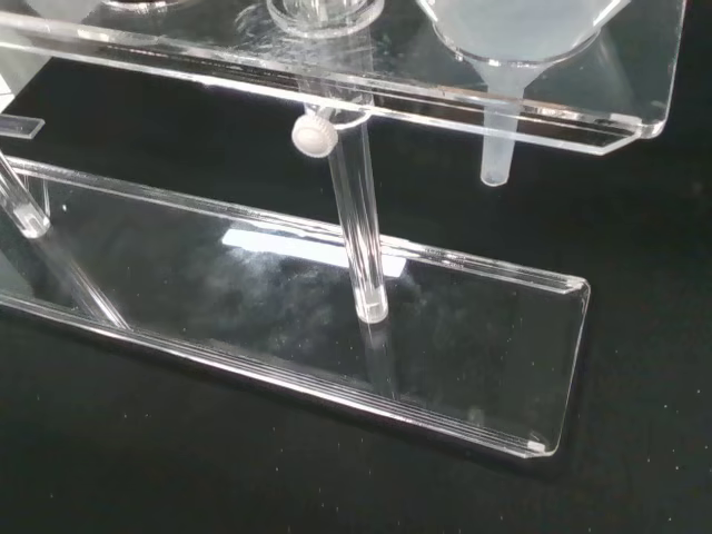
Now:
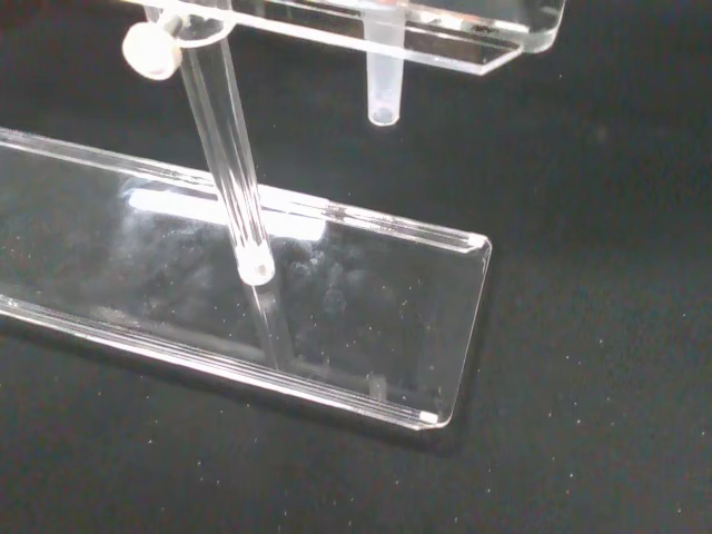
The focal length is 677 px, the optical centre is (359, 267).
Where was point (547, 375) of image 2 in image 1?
[648, 409]
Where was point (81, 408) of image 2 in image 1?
[225, 430]
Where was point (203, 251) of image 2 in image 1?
[323, 293]
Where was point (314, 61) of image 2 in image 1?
hidden
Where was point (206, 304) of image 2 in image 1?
[327, 339]
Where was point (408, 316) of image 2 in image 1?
[512, 352]
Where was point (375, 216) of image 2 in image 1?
[476, 259]
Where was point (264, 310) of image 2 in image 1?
[376, 345]
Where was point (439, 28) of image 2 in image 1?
[559, 119]
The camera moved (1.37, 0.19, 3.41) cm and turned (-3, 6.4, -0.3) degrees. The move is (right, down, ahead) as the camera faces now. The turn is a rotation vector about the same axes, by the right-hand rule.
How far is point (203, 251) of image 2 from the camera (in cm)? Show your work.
Match in image 1: (323, 293)
Lens distortion: small
With the camera's turn undone = (323, 293) rotated by (3, -6.4, 0.3) degrees = (246, 257)
Shift in x = 246 − 203 = 43 px
Pixels from centre = 246 − 359 = -113 px
Depth = (focal length × move right − pixels from centre × move ahead) / shift = (677 × 1.37 − (-113) × 3.41) / 43 = (927.49 − (-385.33)) / 43 = 1312.82 / 43 = 30.5 cm
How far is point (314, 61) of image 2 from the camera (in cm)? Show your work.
Match in image 1: hidden, so can't triangulate
Depth ≈ 38.7 cm
